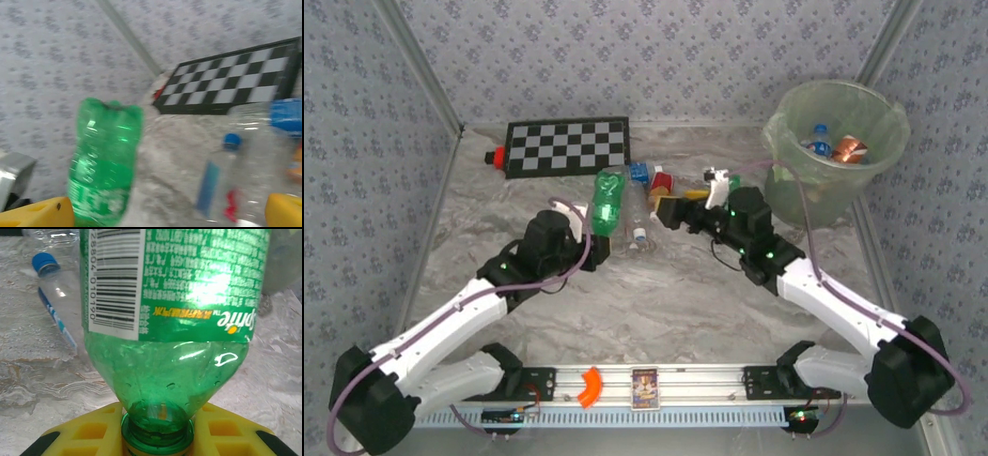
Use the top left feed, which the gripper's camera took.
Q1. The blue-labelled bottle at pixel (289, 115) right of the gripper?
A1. yes

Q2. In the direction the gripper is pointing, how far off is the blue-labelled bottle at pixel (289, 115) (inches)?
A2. 8.8 in along the approach axis.

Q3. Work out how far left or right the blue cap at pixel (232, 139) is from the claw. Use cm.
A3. Around 11.3 cm right.

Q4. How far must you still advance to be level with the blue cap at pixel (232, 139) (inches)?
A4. Approximately 10.2 in.

